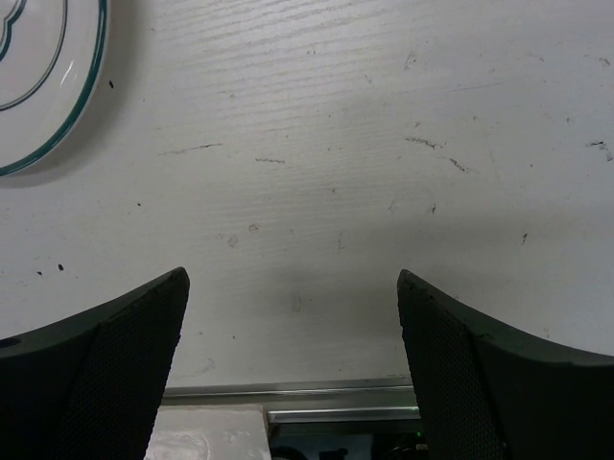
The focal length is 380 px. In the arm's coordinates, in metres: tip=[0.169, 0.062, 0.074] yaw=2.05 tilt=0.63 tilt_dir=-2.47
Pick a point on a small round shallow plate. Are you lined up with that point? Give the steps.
Small round shallow plate: at (52, 38)
Where the gripper would land if lowered vertically: (311, 233)
Error right in the picture ≈ -0.130 m
Error up in the picture ≈ 0.099 m
Picture right, in the arm's axes = (cos(yaw), sin(yaw)) = (cos(2.05), sin(2.05)) = (-0.461, 0.887)
Picture up, in the arm's axes = (-sin(yaw), cos(yaw)) = (-0.887, -0.461)
Move = error right · picture right + error up · picture up = -0.130 · (-0.461, 0.887) + 0.099 · (-0.887, -0.461) = (-0.028, -0.161) m
Target = tip + move = (0.169, 0.062) + (-0.028, -0.161) = (0.141, -0.099) m
Distance to move = √((-0.028)² + (-0.161)²) = 0.163 m
Lined up (within 0.02 m)? 0.163 ≥ 0.02, so no
